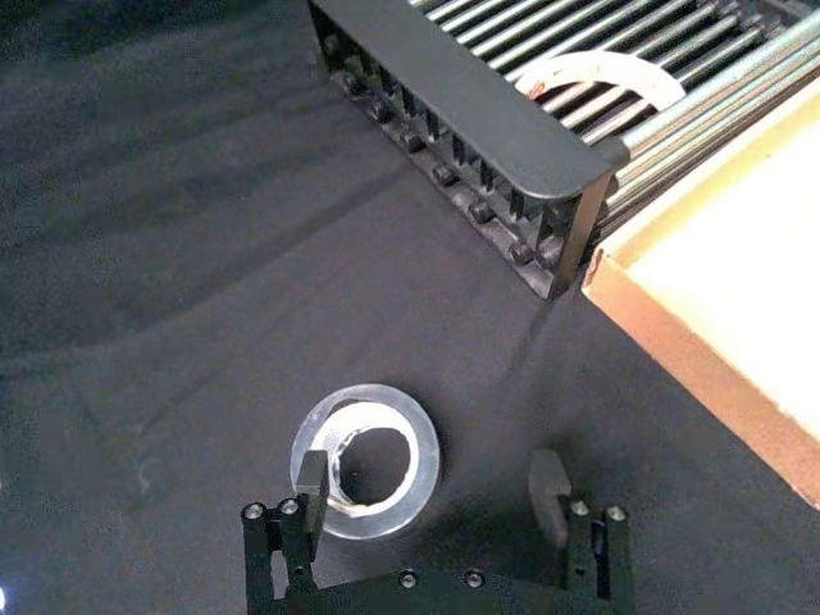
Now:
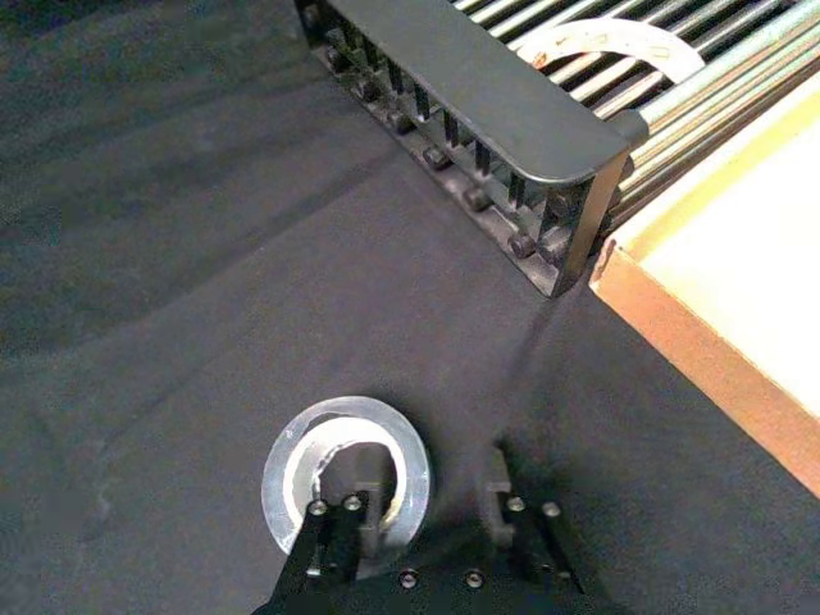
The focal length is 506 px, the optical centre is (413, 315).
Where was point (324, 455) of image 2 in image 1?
[343, 439]
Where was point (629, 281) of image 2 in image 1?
[617, 286]
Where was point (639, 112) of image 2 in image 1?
[622, 138]
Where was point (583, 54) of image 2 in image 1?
[578, 83]
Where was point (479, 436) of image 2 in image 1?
[483, 422]
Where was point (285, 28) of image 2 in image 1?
[306, 55]
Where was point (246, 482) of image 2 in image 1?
[273, 462]
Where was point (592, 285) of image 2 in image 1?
[584, 289]
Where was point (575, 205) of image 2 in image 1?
[567, 218]
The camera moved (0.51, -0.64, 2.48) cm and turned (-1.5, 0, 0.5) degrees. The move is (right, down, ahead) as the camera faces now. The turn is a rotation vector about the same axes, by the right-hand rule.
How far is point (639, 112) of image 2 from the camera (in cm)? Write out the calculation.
In image 1: (622, 138)
Lens distortion: small
Without the rotation = (622, 138) rotated by (1.5, 0, -0.5) degrees = (622, 121)
Disparity in x = 622 - 639 = -17 px
Pixels from centre = 622 - 413 = 209 px
Depth = (focal length · move right - pixels from centre · move ahead) / disparity = (506 · 0.51 - 209 · 2.48) / (-17) = (258.06 - 518.32) / (-17) = -260.26 / (-17) = 15.3 cm
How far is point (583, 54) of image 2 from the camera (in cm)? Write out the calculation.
In image 1: (578, 83)
Lens distortion: small
Without the rotation = (578, 83) rotated by (1.5, 0, -0.5) degrees = (578, 65)
Disparity in y = 65 - 54 = 11 px
Pixels from centre = 65 - 315 = -250 px
Depth = (focal length · move down - pixels from centre · move ahead) / disparity = (506 · (-0.64) - (-250) · 2.48) / 11 = (-323.84 - (-620)) / 11 = 296.16 / 11 = 26.9 cm
